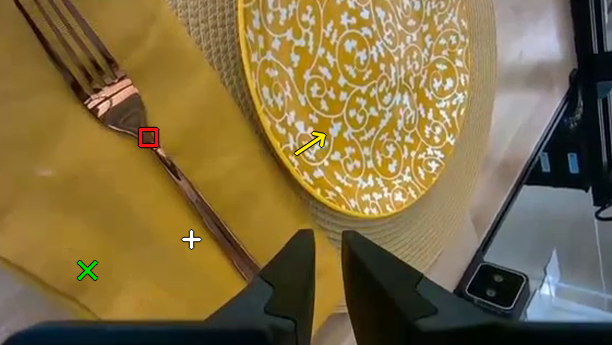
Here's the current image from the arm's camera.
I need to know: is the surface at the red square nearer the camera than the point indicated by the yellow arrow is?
yes
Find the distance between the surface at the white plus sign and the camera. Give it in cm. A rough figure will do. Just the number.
17
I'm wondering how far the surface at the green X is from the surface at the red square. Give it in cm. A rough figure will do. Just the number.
6
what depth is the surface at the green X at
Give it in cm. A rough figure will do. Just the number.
14
